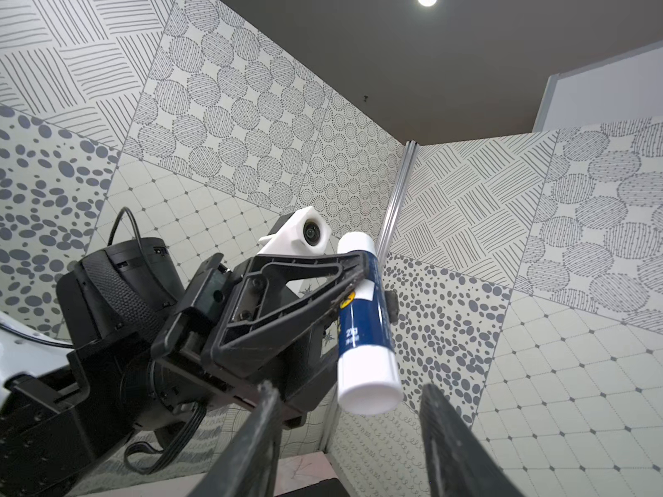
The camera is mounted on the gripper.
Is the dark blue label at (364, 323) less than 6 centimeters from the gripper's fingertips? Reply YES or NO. YES.
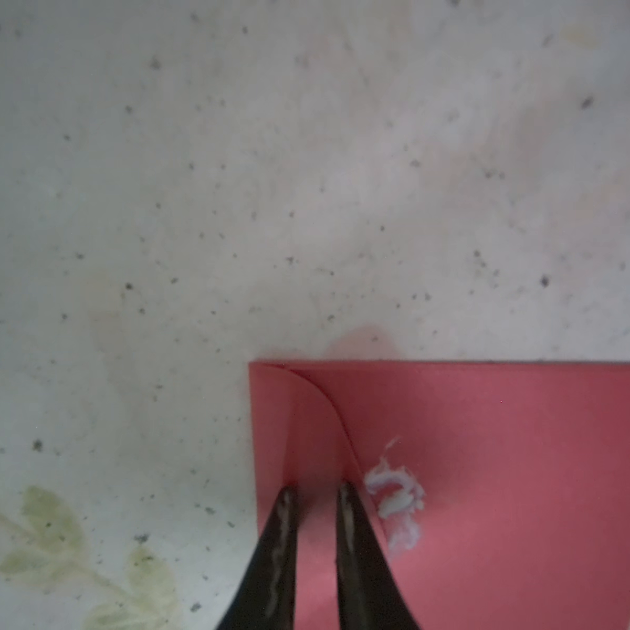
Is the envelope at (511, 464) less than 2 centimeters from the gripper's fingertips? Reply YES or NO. NO.
